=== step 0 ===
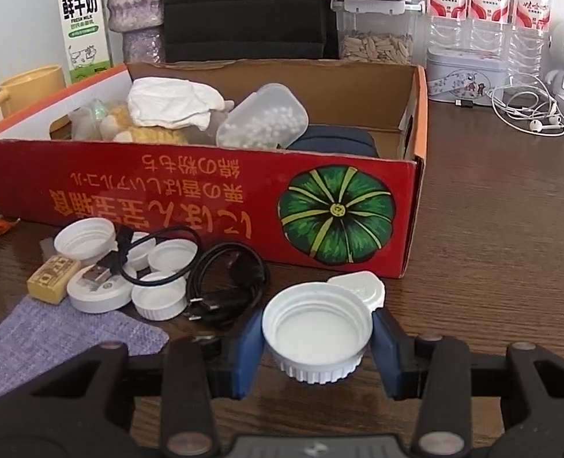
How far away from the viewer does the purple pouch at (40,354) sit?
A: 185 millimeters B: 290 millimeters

A

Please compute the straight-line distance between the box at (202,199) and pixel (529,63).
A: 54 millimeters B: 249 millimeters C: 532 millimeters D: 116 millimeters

C

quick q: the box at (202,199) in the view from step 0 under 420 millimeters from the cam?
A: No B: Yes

B

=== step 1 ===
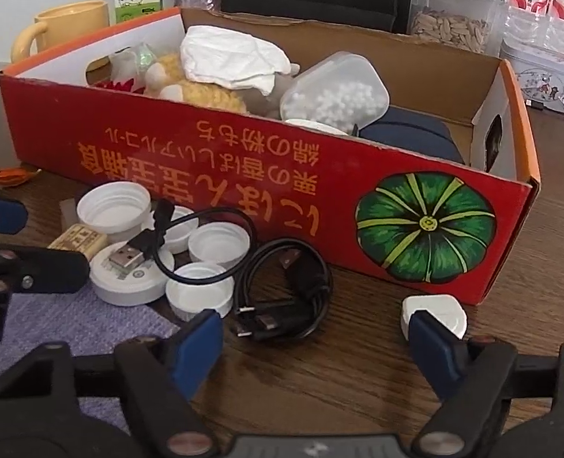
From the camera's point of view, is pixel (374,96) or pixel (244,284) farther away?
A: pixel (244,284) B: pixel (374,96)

B

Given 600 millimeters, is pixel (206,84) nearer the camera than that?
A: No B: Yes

B

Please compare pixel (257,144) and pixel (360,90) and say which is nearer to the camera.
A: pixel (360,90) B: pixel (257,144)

B

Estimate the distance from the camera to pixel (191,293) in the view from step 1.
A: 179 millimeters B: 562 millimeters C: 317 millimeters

A

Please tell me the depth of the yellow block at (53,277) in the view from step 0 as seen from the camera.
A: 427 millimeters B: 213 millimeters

B

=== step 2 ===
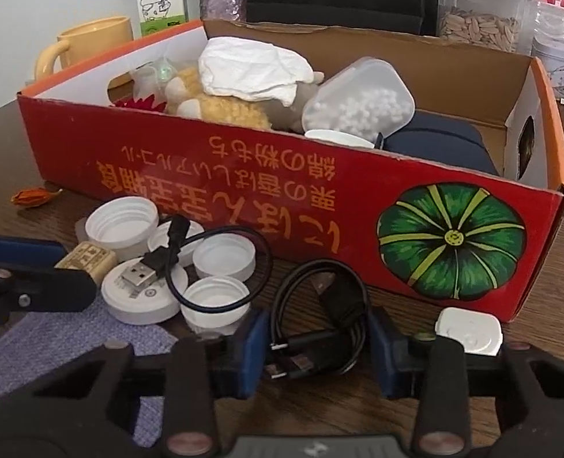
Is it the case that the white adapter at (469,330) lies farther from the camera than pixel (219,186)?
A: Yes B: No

B

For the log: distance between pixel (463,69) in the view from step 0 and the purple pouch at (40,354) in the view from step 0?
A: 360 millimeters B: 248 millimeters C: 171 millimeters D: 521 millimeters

D

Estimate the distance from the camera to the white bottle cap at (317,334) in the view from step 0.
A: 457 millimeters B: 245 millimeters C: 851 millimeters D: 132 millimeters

D

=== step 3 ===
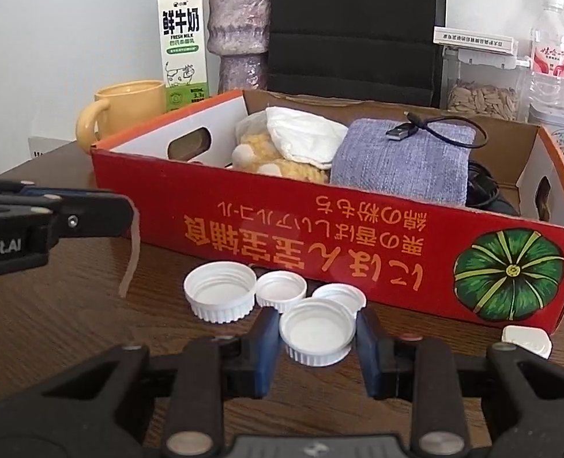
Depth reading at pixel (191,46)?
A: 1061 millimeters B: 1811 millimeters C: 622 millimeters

C

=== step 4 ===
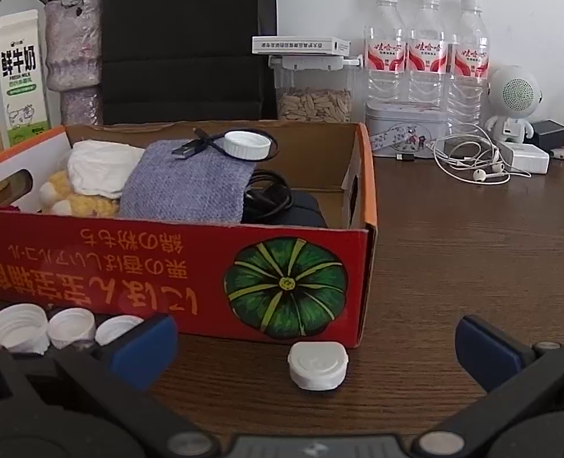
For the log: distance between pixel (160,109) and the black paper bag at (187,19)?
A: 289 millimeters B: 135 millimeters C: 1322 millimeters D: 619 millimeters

B

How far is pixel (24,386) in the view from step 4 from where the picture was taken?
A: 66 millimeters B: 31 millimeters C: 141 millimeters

A

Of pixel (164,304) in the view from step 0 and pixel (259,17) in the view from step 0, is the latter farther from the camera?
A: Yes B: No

A

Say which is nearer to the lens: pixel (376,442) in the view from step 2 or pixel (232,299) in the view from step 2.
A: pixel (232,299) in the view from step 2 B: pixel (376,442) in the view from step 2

B

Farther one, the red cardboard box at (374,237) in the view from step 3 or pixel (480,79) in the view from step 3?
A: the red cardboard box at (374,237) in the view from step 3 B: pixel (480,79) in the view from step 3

B

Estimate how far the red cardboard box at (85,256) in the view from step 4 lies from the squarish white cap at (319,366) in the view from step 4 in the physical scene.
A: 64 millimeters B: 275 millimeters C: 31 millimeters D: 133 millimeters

D

